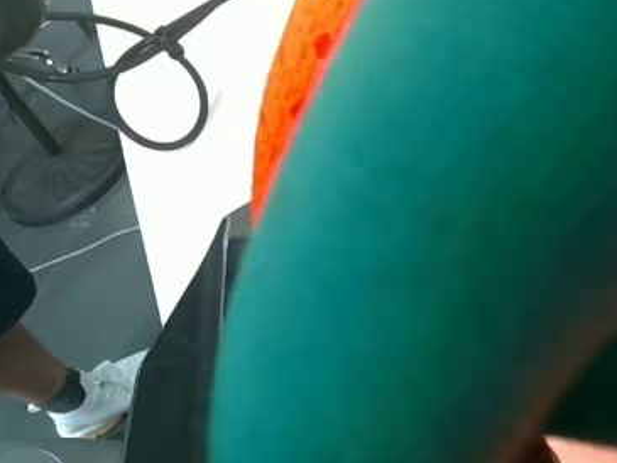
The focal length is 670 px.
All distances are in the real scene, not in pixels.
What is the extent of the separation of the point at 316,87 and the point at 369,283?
0.018 m

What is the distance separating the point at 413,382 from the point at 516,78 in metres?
0.026

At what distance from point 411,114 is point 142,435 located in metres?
0.040

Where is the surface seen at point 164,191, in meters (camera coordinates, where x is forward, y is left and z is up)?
(0.401, 0.087, 0.024)

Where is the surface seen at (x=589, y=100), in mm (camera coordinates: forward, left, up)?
(50, -21, 10)

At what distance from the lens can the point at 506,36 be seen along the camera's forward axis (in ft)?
0.164

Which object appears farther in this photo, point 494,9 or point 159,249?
point 159,249

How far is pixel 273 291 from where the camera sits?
2.46 inches

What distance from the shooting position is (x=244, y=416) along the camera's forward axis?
6.4 centimetres

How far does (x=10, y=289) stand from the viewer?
0.838m

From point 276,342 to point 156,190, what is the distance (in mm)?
355

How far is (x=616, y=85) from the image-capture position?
50 millimetres

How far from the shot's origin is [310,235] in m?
0.059

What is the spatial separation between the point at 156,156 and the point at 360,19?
1.266 feet

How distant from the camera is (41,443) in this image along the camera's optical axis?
43.1cm

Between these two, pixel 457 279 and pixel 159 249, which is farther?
pixel 159 249

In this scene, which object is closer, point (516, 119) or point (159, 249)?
point (516, 119)

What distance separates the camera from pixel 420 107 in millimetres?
53

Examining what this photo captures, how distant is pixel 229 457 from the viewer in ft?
0.210

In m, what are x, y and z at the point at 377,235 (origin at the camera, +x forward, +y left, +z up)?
(0.056, -0.006, 0.000)
